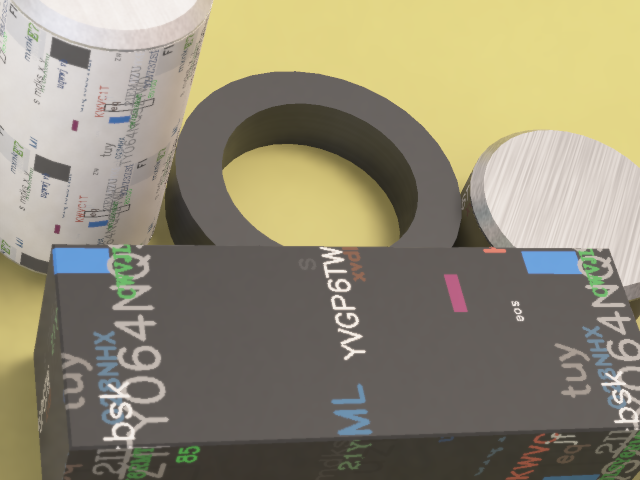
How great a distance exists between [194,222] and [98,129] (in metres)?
0.07

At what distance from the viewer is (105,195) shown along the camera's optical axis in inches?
18.30

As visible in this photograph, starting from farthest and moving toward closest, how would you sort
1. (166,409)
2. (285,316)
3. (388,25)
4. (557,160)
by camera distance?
(388,25)
(557,160)
(285,316)
(166,409)

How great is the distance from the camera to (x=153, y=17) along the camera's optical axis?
41.8cm

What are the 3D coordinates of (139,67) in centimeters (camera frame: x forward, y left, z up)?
(42.1, 5.4, 5.1)

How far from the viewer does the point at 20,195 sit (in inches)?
18.45

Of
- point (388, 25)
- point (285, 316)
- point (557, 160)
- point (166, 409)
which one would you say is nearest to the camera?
point (166, 409)

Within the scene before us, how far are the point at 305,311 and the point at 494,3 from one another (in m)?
0.27

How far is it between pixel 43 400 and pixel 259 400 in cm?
7.8

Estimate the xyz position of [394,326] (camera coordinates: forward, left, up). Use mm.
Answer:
(444, -23, -27)

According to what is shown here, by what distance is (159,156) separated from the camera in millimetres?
467

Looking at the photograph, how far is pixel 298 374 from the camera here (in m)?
0.42

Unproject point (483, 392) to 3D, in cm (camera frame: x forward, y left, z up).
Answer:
(43.7, -5.1, -4.7)

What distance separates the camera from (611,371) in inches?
17.91

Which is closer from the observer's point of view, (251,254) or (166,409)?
(166,409)

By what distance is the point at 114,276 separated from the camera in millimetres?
429

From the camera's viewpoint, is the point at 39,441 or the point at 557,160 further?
the point at 557,160

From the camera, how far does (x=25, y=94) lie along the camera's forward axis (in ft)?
1.42

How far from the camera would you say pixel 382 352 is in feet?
1.43

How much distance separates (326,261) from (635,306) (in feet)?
0.46

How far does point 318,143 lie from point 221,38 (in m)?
0.07

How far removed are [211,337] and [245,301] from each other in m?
0.02

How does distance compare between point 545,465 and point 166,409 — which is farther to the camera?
point 545,465
